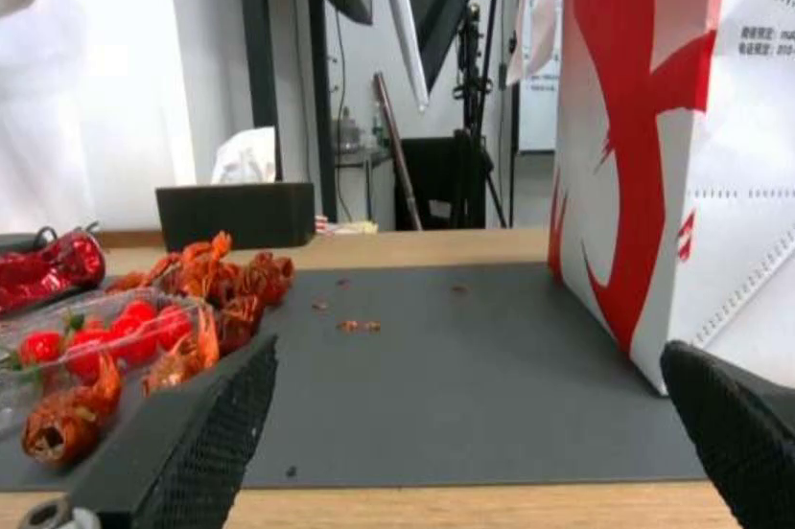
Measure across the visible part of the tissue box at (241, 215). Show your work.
True size ~ 24.1 cm
Opposite edges: (160, 219), (313, 213)
Size in pixels = sqrt((313 - 160)**2 + (219 - 213)**2) = 153 px
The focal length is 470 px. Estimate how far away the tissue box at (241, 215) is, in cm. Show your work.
Depth = focal length * true size / size in pixels = 470 * 24.1 / 153 = 74.0 cm
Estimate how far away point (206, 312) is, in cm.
35.3
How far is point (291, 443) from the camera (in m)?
0.270
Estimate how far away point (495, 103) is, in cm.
263.6
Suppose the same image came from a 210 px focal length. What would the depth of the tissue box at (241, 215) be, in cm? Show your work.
Depth = focal length * true size / size in pixels = 210 * 24.1 / 153 = 33.1 cm
